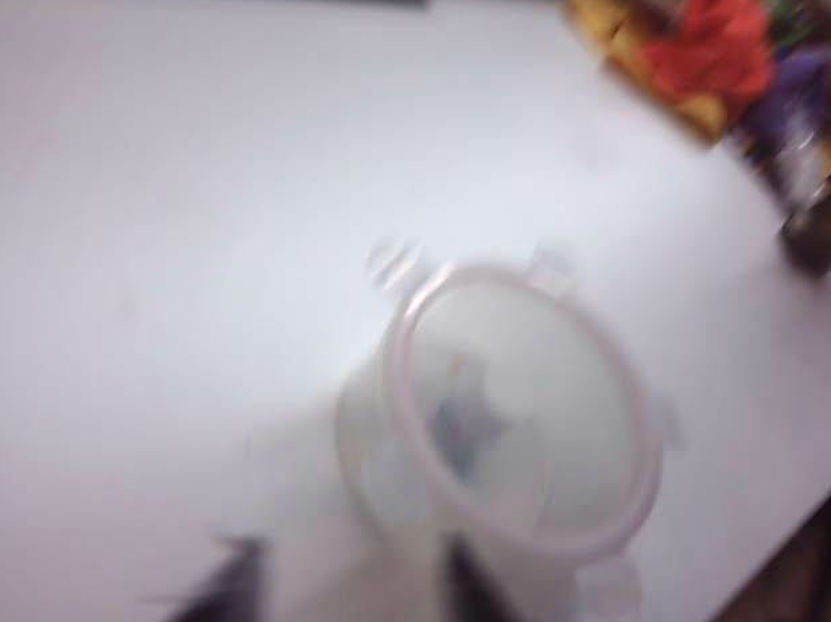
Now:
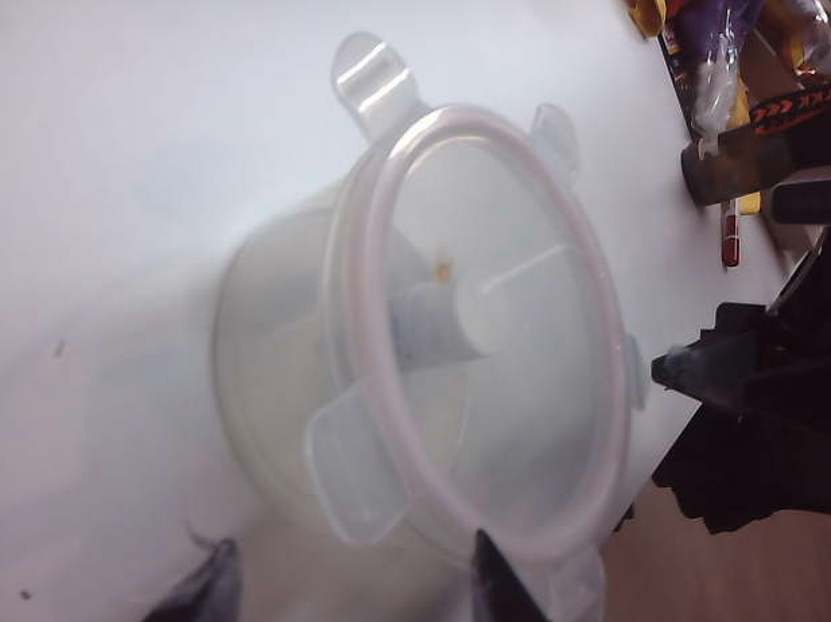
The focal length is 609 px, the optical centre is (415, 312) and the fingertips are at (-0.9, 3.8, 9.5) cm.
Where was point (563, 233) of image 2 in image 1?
[578, 329]
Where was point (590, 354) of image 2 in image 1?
[626, 412]
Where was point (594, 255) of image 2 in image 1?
[610, 339]
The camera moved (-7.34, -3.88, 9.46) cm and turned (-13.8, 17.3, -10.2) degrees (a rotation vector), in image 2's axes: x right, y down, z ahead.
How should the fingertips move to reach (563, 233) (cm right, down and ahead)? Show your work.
Match in image 1: (578, 329)
Lens distortion: small
Corrected for the turn = (578, 329) rotated by (13.8, -17.3, 10.2) degrees = (399, 194)
Shift in x = 399 - 563 = -164 px
Pixels from centre = 399 - 415 = -16 px
Depth = (focal length * move right - pixels from centre * move ahead) / shift = (609 * (-7.34) - (-16) * 9.46) / (-164) = (-4470.06 - (-151.36)) / (-164) = -4318.7 / (-164) = 26.3 cm
Right of the camera = (x - centre x) * depth / focal length = (563 - 415) * 26.3 / 609 = 6.4 cm
Down from the camera = (y - centre y) * depth / focal length = (233 - 312) * 26.3 / 609 = -3.4 cm
Offset = (right, down, depth) - fingertips = (6.4, -3.4, 26.3) - (-0.9, 3.8, 9.5) = (7.3, -7.2, 16.8) cm
Between the fingers? no
